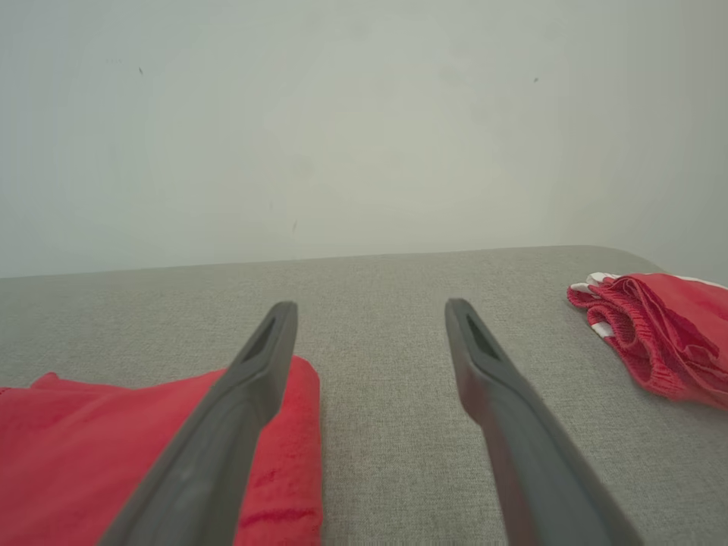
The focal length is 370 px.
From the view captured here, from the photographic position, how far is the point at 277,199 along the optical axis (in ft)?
2.067

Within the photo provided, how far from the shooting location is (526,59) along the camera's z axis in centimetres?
53.3

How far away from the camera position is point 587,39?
0.518m

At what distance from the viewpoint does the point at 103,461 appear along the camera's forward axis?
0.621 ft

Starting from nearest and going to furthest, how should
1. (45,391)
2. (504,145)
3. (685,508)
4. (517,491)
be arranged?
(517,491), (685,508), (45,391), (504,145)

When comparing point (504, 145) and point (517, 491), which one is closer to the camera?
point (517, 491)

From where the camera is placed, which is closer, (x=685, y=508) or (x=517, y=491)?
(x=517, y=491)

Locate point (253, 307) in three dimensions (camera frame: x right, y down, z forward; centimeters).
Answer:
(-10.6, 3.3, 36.1)

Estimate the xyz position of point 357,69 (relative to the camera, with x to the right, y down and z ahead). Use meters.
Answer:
(-0.008, -0.291, 0.550)

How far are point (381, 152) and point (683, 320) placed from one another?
467mm

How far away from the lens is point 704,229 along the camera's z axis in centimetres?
60.9

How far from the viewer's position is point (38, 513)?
168 millimetres

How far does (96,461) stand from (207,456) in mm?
183

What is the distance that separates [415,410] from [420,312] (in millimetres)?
116

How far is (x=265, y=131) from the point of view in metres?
0.589

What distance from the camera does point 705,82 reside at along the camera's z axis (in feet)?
1.725

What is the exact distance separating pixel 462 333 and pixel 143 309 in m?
0.367

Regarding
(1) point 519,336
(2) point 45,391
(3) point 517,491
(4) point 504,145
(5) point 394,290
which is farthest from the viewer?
(4) point 504,145

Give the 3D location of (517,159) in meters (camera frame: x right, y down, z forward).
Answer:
(0.244, -0.180, 0.587)

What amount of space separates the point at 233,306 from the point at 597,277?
1.113ft

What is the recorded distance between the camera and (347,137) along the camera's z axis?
0.587m

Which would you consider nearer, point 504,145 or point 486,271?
point 486,271
